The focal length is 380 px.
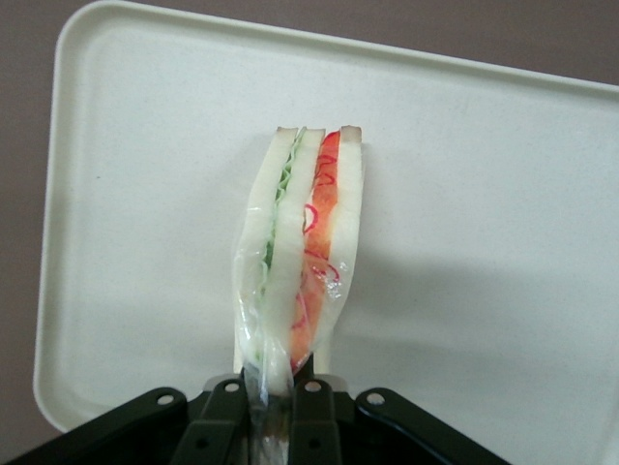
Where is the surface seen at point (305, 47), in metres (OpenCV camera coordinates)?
(-0.004, -0.108, 0.214)

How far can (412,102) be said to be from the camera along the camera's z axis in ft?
0.708

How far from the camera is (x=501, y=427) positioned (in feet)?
0.793

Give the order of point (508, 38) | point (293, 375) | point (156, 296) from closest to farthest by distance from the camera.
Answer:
point (293, 375), point (508, 38), point (156, 296)

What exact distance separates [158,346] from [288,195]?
0.160 metres

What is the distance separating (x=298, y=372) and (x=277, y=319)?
0.066 ft

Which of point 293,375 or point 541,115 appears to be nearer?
point 293,375

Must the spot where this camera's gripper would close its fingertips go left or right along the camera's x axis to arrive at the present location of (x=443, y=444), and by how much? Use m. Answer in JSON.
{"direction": "right", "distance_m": 0.044}

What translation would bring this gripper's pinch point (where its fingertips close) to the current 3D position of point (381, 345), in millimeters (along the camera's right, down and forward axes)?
(56, 16, 74)

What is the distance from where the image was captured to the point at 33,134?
0.230m

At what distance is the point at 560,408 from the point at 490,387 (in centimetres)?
4.6

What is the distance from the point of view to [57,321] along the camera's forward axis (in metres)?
0.243

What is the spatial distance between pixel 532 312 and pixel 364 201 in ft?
0.410

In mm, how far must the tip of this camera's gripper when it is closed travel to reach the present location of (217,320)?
90

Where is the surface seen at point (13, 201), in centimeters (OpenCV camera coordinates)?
(-19.0, -2.3, 23.6)

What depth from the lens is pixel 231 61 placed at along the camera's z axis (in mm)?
217

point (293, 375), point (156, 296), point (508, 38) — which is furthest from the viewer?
point (156, 296)

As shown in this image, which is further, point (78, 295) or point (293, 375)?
point (78, 295)

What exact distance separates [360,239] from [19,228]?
217mm

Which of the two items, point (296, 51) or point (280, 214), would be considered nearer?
point (280, 214)

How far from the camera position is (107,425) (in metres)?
0.098

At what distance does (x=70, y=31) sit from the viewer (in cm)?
21.2

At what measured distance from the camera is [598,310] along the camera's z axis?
0.228 m

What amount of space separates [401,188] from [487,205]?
0.171ft

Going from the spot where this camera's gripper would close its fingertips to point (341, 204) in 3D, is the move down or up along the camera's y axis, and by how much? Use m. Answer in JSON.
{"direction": "up", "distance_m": 0.065}

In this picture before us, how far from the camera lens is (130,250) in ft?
0.772

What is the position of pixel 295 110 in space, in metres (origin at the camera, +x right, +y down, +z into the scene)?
(-0.010, -0.074, 0.219)
